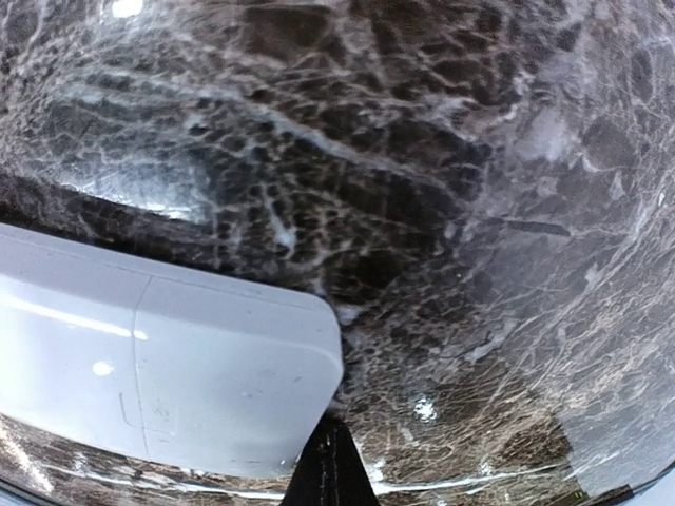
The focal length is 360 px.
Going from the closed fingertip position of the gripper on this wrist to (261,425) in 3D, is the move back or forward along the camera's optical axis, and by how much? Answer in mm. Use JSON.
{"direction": "back", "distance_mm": 30}

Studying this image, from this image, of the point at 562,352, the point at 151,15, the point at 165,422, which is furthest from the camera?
the point at 562,352

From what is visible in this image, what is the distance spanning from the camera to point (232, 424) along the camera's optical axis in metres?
0.06

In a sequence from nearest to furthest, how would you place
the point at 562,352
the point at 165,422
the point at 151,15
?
the point at 151,15, the point at 165,422, the point at 562,352

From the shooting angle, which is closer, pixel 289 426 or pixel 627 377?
pixel 289 426

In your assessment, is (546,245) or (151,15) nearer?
(151,15)

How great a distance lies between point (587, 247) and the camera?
67 mm

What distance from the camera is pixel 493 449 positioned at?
11.2 cm

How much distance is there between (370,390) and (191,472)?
0.260 ft

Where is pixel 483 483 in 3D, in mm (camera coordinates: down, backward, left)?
(104, -131, -71)

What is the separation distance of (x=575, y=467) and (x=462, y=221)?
0.19 metres

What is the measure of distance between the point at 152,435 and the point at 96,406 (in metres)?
0.01

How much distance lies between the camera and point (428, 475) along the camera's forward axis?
0.388 ft

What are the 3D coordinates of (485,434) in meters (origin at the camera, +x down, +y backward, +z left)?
(0.062, -0.104, -0.054)

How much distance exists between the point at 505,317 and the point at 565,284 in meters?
0.02

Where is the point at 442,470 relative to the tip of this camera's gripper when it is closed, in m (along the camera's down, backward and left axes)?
(0.031, -0.023, -0.044)

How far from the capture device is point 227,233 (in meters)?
0.06

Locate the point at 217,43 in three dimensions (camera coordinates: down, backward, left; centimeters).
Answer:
(-3.1, -4.5, 1.6)

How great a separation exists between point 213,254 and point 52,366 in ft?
0.13

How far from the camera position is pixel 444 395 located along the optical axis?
8.9 cm

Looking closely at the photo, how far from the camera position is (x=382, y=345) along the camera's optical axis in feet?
0.25

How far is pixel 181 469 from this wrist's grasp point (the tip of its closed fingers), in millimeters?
61

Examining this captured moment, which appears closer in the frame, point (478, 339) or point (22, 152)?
point (22, 152)

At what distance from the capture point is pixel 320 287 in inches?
2.68

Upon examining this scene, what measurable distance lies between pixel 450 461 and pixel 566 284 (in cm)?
8.1

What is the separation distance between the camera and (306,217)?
61 mm

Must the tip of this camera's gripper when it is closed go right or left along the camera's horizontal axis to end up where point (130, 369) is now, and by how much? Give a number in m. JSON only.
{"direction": "left", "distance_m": 0.034}
